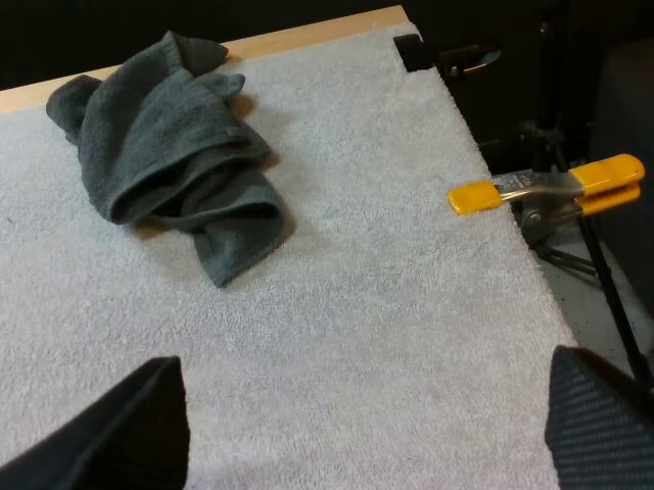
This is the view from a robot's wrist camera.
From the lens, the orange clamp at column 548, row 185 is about 462mm away.
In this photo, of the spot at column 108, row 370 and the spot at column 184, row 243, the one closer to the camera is the spot at column 108, row 370.
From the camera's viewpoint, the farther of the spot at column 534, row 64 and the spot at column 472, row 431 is the spot at column 534, row 64.
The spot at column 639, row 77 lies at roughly 941mm from the camera.
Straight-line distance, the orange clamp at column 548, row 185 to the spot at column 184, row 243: 274mm.
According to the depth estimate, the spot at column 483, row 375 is 353mm from the camera.
